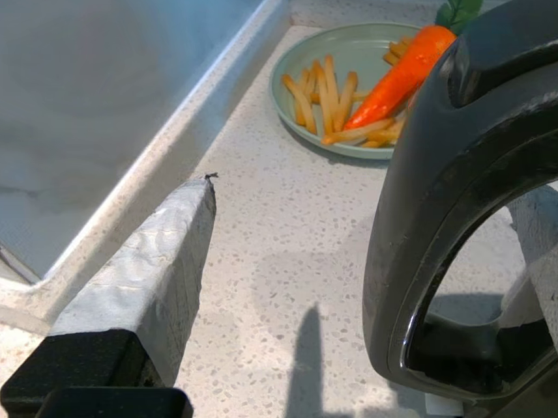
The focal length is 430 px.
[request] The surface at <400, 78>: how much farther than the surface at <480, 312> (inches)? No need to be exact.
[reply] 4
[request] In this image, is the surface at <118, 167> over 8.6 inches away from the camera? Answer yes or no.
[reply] yes
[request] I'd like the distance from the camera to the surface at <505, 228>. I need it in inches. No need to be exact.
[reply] 12
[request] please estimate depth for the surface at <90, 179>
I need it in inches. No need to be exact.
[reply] 11
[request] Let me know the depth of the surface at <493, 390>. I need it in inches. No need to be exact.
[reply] 4
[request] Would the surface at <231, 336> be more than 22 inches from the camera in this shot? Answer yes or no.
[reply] no
